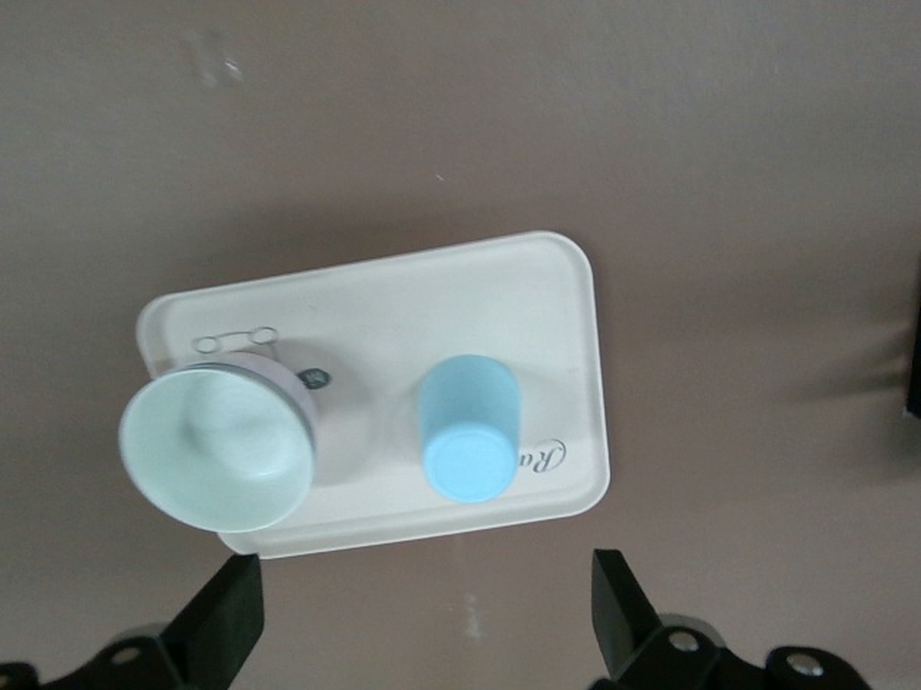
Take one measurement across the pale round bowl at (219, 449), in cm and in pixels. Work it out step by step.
Real size ≈ 12.0 cm
Edge pixels: (152, 384), (285, 517)
Apparent size = sqrt((285 - 152)^2 + (517 - 384)^2) = 188 px
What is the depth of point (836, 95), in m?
0.33
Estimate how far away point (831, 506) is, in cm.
44.0
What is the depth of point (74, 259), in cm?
36.2
